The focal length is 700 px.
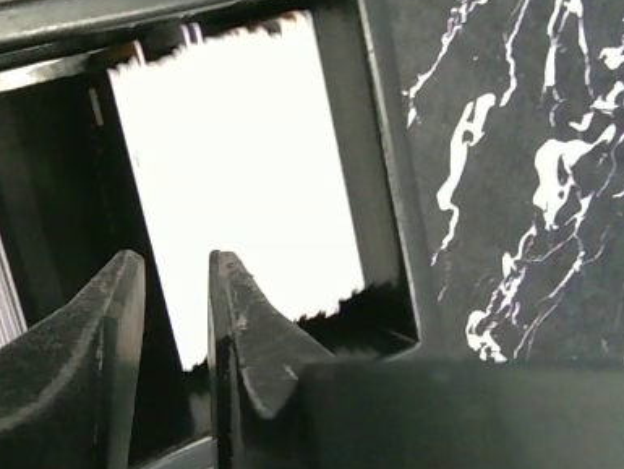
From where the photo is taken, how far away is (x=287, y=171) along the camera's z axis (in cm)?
19.8

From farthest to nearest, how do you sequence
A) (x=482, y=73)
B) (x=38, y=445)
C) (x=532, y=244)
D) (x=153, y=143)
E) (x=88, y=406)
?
(x=532, y=244), (x=482, y=73), (x=153, y=143), (x=88, y=406), (x=38, y=445)

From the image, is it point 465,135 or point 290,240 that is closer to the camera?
point 290,240

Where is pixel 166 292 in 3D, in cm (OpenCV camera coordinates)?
(-3.9, 1.5, 18.2)

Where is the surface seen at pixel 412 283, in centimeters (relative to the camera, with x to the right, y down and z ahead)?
(2.8, 1.3, 20.9)

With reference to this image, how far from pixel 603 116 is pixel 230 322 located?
0.29 meters

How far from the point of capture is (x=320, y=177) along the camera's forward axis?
0.20 meters

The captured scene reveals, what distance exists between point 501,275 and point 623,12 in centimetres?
13.3

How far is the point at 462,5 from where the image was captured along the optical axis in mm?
290

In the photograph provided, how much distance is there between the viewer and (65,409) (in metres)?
0.08

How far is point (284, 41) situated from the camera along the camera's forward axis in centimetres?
19.1

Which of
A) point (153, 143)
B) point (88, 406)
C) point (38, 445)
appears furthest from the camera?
point (153, 143)

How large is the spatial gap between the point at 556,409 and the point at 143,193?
152mm

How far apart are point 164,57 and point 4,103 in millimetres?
53

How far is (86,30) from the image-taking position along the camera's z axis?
146 mm

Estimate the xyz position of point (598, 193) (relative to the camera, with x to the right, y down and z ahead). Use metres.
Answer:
(0.130, -0.020, 0.346)

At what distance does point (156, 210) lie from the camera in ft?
0.58

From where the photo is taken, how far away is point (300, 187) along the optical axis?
201 mm

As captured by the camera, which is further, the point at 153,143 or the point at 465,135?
the point at 465,135

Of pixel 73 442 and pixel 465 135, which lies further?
pixel 465 135

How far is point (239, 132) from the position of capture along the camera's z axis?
0.19 meters

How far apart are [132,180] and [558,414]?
0.15 m

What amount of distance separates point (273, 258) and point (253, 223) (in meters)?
0.01
